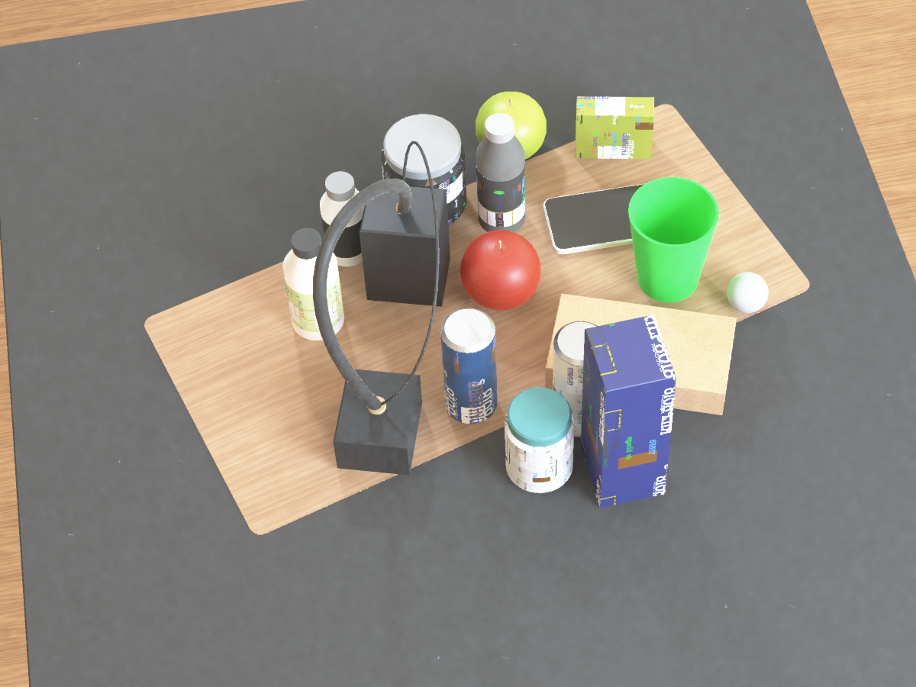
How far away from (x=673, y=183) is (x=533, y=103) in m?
0.212

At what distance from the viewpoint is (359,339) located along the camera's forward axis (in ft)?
7.001

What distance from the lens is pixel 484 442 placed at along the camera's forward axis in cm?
205.7

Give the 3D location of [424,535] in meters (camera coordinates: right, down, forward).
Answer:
(-0.032, 0.187, 1.997)

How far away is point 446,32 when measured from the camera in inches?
93.92

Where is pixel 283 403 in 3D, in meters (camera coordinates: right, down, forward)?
(-0.178, 0.061, 2.090)

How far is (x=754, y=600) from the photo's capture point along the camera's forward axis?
1944 millimetres

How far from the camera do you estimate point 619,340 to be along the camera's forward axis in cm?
187.2

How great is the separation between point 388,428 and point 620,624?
296 mm

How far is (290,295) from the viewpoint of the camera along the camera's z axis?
82.25 inches

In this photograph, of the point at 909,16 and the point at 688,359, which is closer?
the point at 688,359

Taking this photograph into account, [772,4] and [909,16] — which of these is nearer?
[772,4]

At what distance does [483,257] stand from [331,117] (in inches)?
12.71

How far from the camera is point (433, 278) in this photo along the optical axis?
211.3 cm

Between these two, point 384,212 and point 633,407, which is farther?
point 384,212

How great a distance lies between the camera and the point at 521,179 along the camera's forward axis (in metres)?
2.150

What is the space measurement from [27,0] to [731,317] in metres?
2.033
